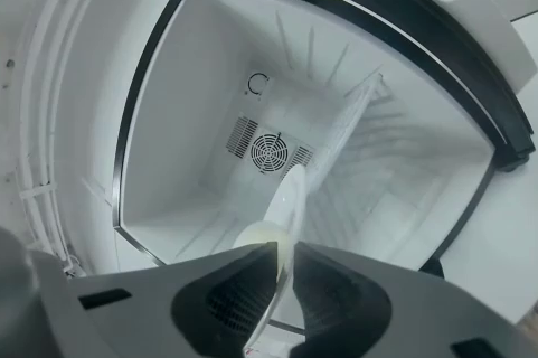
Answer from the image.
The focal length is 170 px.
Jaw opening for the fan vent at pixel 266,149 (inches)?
approximately 3.2 inches
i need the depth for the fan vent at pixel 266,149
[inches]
approximately 14.0 inches
